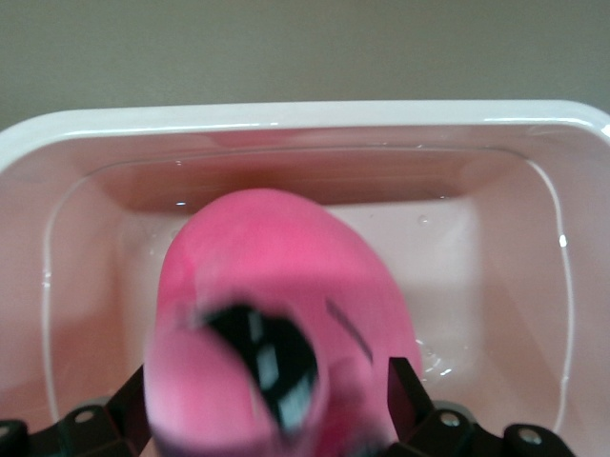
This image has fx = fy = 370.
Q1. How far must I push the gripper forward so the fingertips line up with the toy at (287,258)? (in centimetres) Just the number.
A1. 2.5

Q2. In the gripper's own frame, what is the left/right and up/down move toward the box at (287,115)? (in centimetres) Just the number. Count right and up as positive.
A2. 0.2, 10.9

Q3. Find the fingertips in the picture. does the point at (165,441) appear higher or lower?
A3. lower

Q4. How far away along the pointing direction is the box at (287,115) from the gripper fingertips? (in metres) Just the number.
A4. 0.008

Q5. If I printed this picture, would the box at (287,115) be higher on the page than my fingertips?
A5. yes

